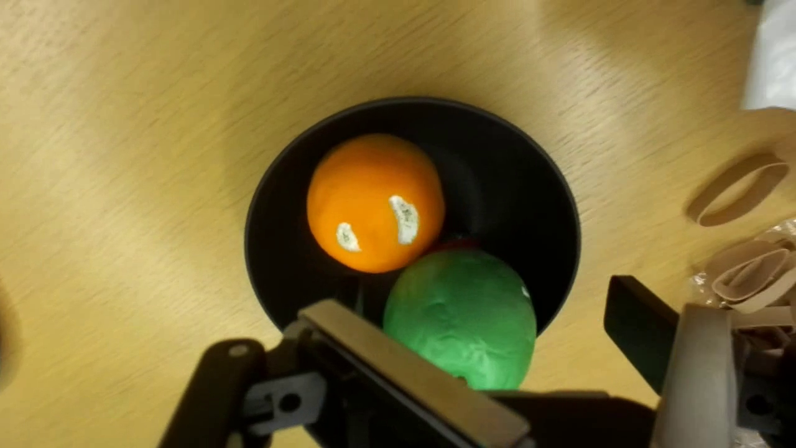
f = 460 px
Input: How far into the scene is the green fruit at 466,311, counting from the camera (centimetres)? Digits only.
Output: 20.2
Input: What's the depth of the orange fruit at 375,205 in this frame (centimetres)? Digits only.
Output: 21.3
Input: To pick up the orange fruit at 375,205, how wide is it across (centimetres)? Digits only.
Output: 7.0
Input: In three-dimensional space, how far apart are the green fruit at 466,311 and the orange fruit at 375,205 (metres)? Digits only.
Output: 0.063
